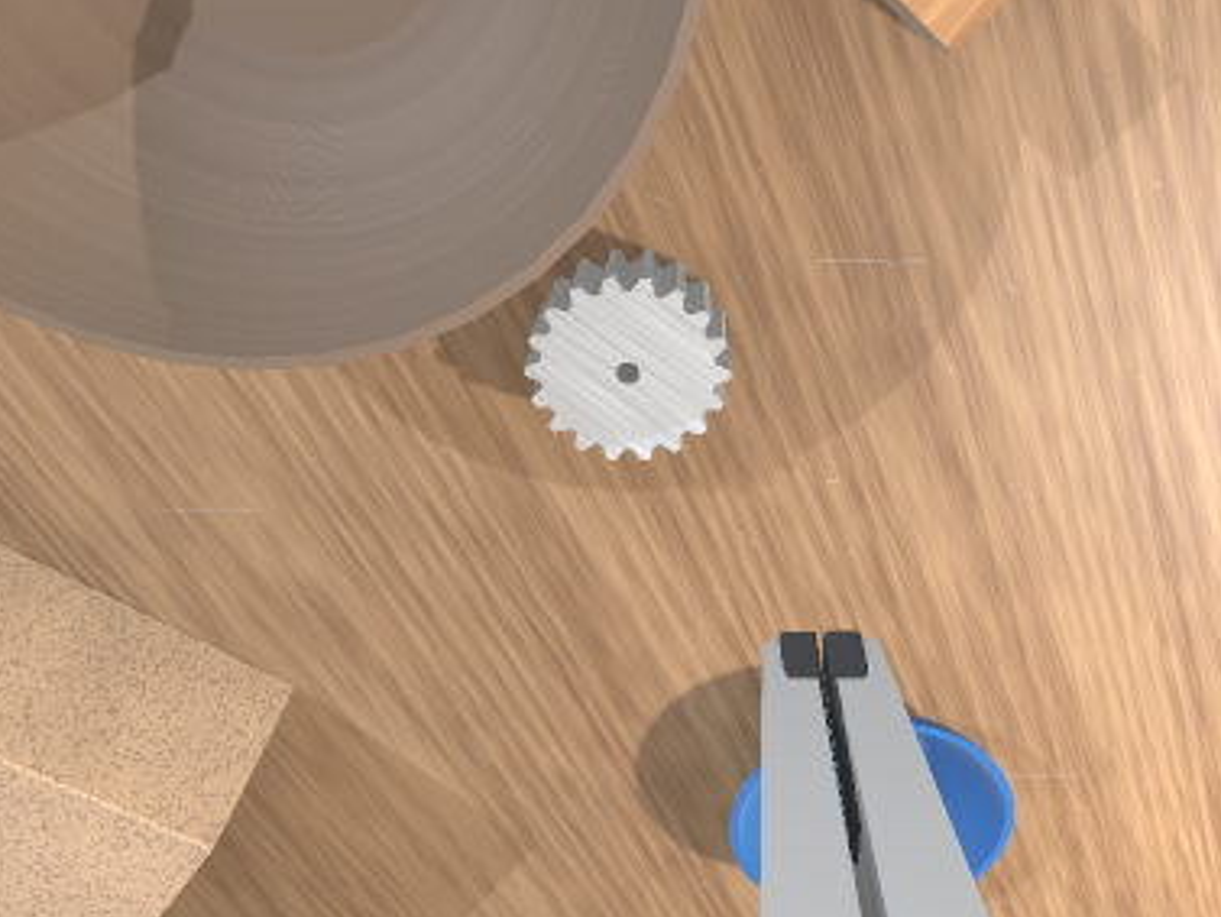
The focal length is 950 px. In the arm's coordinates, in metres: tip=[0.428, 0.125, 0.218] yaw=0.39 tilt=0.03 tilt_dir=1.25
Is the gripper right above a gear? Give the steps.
Gear: at (639, 335)
Going straight down, the gripper lands at: (756, 300)
Gap right in the image ≈ -0.030 m
Gap up in the image ≈ 0.000 m
Image right, in the arm's axes = (cos(yaw), sin(yaw)) = (cos(0.39), sin(0.39)) = (0.925, 0.380)
Image up, in the arm's axes = (-sin(yaw), cos(yaw)) = (-0.380, 0.925)
Move = gap right × image right + gap up × image up = -0.030 × (0.925, 0.380) + 0.000 × (-0.380, 0.925) = (-0.028, -0.011) m
Goal = tip + move = (0.428, 0.125) + (-0.028, -0.011) = (0.400, 0.114) m
Length of the move = √((-0.028)² + (-0.011)²) = 0.030 m
Lined up (within 0.02 m)? 0.030 ≥ 0.02, so no
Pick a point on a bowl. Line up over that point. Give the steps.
Bowl: at (276, 34)
Going straight down, the gripper lands at: (756, 300)
Gap right in the image ≈ -0.115 m
Gap up in the image ≈ 0.071 m
Image right, in the arm's axes = (cos(yaw), sin(yaw)) = (cos(0.39), sin(0.39)) = (0.925, 0.380)
Image up, in the arm's axes = (-sin(yaw), cos(yaw)) = (-0.380, 0.925)
Move = gap right × image right + gap up × image up = -0.115 × (0.925, 0.380) + 0.071 × (-0.380, 0.925) = (-0.133, 0.022) m
Goal = tip + move = (0.428, 0.125) + (-0.133, 0.022) = (0.295, 0.147) m
Length of the move = √((-0.133)² + 0.022²) = 0.135 m
Lined up already (within 0.02 m)? 0.135 ≥ 0.02, so no
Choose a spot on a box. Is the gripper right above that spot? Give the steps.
Box: at (46, 779)
Going straight down, the gripper lands at: (756, 300)
Gap right in the image ≈ -0.190 m
Gap up in the image ≈ -0.108 m
Image right, in the arm's axes = (cos(yaw), sin(yaw)) = (cos(0.39), sin(0.39)) = (0.925, 0.380)
Image up, in the arm's axes = (-sin(yaw), cos(yaw)) = (-0.380, 0.925)
Move = gap right × image right + gap up × image up = -0.190 × (0.925, 0.380) + (-0.108) × (-0.380, 0.925) = (-0.135, -0.172) m
Goal = tip + move = (0.428, 0.125) + (-0.135, -0.172) = (0.293, -0.047) m
Length of the move = √((-0.135)² + (-0.172)²) = 0.219 m
Lined up (within 0.02 m)? 0.219 ≥ 0.02, so no
